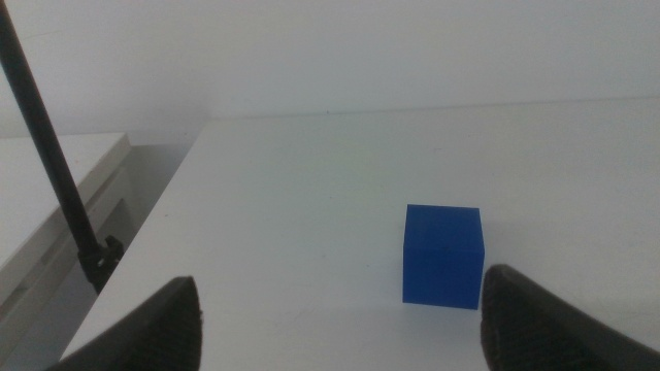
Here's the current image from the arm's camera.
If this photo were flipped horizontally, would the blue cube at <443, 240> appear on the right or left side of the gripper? Left.
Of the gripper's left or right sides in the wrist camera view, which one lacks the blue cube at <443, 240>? Left.
